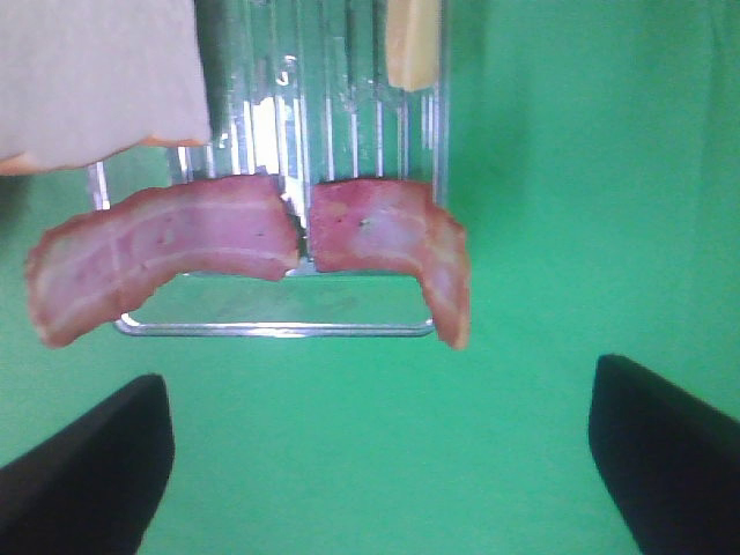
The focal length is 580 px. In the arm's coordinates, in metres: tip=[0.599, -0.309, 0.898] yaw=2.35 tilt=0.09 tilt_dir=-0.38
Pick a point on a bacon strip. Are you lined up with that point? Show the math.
Bacon strip: pixel (94, 268)
Where the gripper would land: (391, 198)
Offset right in the picture ≈ -0.107 m
Offset up in the picture ≈ -0.015 m
Picture right, in the arm's axes = (cos(yaw), sin(yaw)) = (cos(2.35), sin(2.35)) = (-0.703, 0.711)
Picture up, in the arm's axes = (-sin(yaw), cos(yaw)) = (-0.711, -0.703)
Move = offset right · picture right + offset up · picture up = -0.107 · (-0.703, 0.711) + (-0.015) · (-0.711, -0.703) = (0.086, -0.066) m
New position = tip + move = (0.599, -0.309) + (0.086, -0.066) = (0.685, -0.375) m
Distance to move = √(0.086² + (-0.066)²) = 0.108 m
Lined up (within 0.02 m)? 0.108 ≥ 0.02, so no
